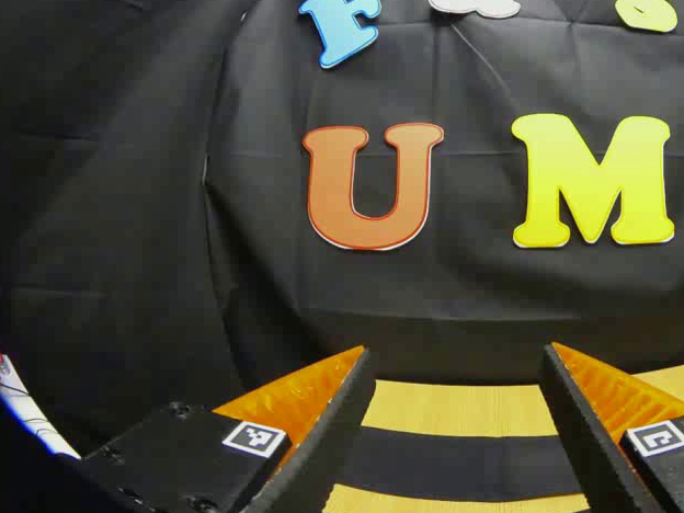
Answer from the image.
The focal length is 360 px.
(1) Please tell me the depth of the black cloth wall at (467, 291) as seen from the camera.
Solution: 0.602 m
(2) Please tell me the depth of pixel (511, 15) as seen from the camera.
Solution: 0.500 m
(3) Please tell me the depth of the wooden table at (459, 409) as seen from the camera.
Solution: 0.549 m
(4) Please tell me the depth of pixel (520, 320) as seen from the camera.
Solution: 0.562 m
